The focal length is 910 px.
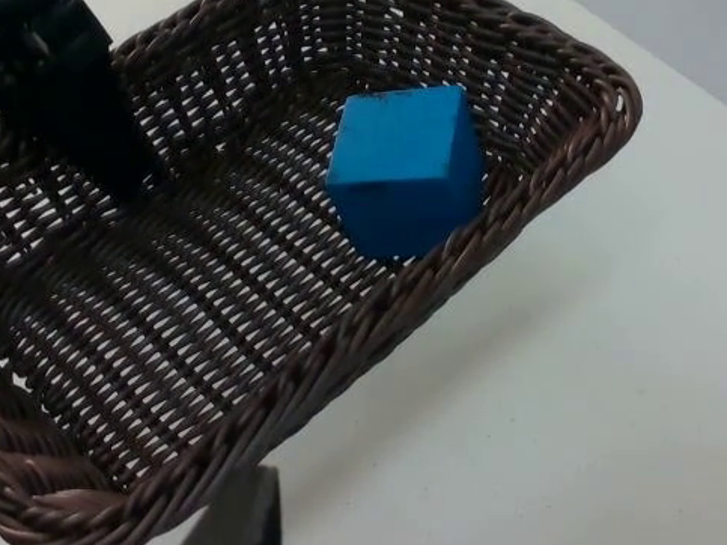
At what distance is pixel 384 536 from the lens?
20.08 inches

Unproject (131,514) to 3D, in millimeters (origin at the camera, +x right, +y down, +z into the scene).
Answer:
(-75, 78, 293)

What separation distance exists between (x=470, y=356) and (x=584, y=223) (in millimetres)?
148

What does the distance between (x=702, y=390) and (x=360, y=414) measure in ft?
0.699

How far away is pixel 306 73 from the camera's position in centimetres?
54.9

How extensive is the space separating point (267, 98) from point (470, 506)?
0.861 feet

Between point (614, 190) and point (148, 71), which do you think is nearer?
point (148, 71)

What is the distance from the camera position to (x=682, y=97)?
75.4 cm

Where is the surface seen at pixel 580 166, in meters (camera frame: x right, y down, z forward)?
(0.090, -0.044, 0.388)

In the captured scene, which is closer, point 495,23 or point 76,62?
point 76,62

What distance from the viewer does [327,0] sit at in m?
0.528

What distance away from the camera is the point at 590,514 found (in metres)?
0.526

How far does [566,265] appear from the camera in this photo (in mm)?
638

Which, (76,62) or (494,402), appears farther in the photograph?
(494,402)

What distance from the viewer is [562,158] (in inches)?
15.34

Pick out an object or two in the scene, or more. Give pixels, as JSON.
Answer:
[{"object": "blue cube", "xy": [405, 167]}]

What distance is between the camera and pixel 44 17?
1.143ft

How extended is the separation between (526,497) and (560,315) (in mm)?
134
